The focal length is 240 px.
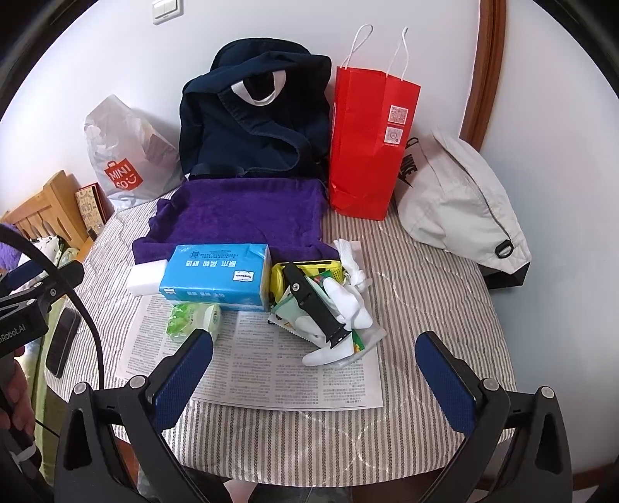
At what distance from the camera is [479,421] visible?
4.7cm

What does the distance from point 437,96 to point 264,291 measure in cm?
63.4

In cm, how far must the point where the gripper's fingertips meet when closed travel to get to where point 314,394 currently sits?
17.5

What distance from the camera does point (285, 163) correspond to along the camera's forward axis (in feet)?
1.603

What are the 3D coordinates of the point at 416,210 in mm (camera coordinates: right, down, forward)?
(187, -97, 402)

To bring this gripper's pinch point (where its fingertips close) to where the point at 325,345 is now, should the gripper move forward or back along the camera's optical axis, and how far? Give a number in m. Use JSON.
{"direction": "forward", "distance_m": 0.147}

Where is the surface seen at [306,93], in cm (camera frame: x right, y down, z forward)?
(-1.6, -36.8, 41.8)

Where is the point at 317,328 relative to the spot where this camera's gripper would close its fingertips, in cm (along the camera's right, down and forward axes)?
(0.3, 4.2, 15.3)

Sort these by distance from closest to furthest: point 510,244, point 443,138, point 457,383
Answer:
point 457,383 → point 510,244 → point 443,138

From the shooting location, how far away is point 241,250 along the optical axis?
325 mm

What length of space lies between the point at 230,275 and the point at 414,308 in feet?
0.893

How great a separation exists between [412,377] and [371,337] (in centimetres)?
8.0

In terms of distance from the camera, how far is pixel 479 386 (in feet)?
0.200

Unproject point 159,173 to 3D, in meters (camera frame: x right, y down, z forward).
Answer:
(-0.390, -0.225, 0.474)

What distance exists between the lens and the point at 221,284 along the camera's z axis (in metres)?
0.289

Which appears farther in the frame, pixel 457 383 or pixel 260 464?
pixel 260 464

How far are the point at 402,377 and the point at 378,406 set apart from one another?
2.06 inches

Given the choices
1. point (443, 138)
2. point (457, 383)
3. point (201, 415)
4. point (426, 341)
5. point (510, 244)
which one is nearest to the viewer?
point (457, 383)

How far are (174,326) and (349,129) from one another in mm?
390

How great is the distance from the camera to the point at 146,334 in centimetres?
29.1

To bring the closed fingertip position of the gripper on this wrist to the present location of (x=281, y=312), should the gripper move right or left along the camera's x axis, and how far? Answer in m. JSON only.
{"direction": "left", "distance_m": 0.044}

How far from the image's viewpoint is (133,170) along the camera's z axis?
409 mm

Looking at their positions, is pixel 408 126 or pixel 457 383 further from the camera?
pixel 408 126

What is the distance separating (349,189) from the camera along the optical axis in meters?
0.413

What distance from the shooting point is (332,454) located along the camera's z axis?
0.692 feet

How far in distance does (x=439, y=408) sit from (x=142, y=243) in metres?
0.548
